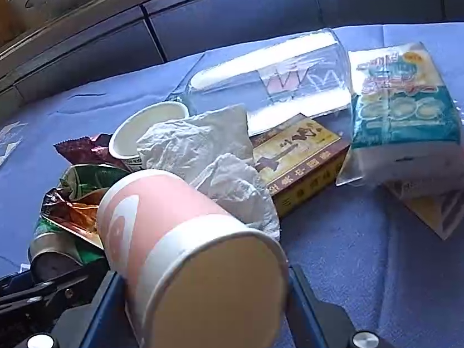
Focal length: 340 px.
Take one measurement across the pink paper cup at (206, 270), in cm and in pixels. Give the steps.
Physical size ≈ 5.1 cm
Endpoints: (126, 297), (280, 247)
Size in pixels = √((280 − 126)² + (297 − 247)²) = 162 px
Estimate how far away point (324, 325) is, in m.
0.084
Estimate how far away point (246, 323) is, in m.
0.106
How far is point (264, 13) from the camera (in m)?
0.685
